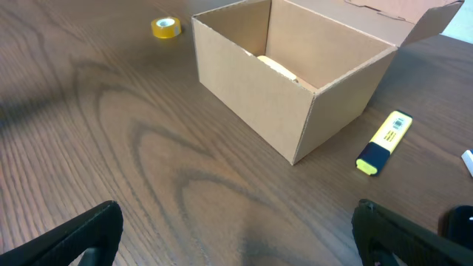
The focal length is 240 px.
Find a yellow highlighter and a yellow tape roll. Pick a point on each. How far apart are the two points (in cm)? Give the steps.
Yellow highlighter: at (373, 157), depth ≈ 25.4 cm
Yellow tape roll: at (165, 25), depth ≈ 45.2 cm
Difference in the image plane ≈ 36.1 cm
Depth difference = 45.2 - 25.4 = 19.8 cm
Distance = sqrt(difference in the image plane^2 + depth difference^2) = sqrt(36.1^2 + 19.8^2) = 41.2 cm
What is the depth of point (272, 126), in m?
0.268
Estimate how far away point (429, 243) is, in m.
0.062
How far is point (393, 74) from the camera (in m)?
0.384
